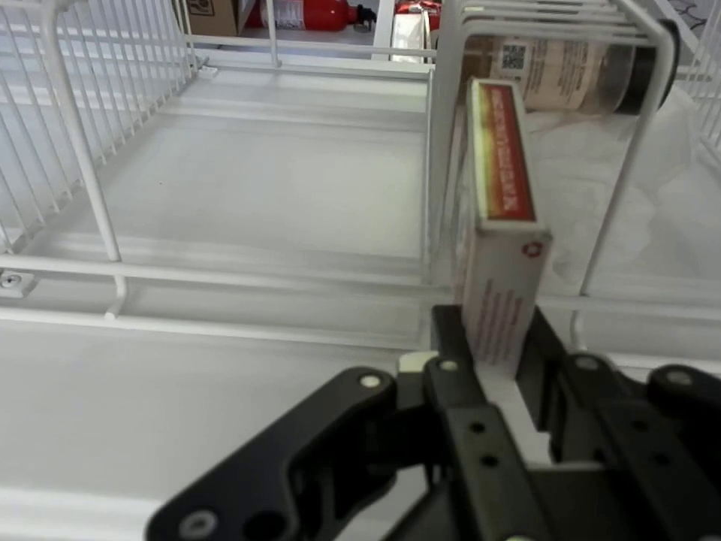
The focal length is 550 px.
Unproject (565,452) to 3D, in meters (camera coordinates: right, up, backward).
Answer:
(0.046, -0.041, -0.122)

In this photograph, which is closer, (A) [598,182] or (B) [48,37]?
(B) [48,37]

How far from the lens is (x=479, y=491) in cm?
7.8

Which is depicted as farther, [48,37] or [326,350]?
[326,350]

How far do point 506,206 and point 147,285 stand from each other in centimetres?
18.4

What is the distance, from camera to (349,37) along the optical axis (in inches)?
50.31

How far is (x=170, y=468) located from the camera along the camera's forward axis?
7.43 inches

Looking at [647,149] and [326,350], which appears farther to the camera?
[647,149]

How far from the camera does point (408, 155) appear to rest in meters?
0.371

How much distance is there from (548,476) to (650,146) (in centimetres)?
25.5

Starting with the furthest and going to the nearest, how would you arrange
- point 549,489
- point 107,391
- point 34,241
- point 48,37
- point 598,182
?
1. point 34,241
2. point 598,182
3. point 107,391
4. point 48,37
5. point 549,489

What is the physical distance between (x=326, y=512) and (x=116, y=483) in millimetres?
113

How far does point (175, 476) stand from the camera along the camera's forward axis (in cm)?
18.7

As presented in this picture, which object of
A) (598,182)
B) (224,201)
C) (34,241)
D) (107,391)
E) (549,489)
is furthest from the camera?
(224,201)

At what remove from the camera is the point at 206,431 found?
0.200 m

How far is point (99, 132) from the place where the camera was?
36.1cm

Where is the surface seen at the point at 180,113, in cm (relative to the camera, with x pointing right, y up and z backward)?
(-12.9, 11.3, -40.5)

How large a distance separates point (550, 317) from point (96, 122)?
0.309 m

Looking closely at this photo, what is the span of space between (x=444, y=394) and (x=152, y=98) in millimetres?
363

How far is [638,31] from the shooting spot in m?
0.237

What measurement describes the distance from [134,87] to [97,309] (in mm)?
200

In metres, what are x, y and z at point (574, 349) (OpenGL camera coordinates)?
(0.090, -0.033, -0.226)

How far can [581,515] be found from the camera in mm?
83
